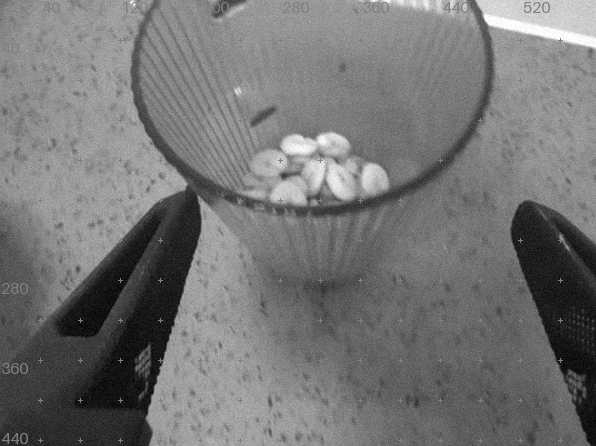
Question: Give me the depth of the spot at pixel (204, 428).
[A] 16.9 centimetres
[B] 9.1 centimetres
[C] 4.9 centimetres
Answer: A

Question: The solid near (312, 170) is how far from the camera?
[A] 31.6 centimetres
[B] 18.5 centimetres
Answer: B

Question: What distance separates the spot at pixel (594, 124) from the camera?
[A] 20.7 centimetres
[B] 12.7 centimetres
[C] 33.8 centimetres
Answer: A

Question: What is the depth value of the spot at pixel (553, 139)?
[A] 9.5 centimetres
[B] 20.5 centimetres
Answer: B

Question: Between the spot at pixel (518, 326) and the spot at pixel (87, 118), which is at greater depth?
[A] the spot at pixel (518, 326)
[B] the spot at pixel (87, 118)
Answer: B

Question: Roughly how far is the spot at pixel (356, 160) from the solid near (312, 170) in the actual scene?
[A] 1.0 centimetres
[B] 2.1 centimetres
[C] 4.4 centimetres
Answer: B

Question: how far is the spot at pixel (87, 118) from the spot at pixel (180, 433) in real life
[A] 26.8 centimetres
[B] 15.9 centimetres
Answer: B

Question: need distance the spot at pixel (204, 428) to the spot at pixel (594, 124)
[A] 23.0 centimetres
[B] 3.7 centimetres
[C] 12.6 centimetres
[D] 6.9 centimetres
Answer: A

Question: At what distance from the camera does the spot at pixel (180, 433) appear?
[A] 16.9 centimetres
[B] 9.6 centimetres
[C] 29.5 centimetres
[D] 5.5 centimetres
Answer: A

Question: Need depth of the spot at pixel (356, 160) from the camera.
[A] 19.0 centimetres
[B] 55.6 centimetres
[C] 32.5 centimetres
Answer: A

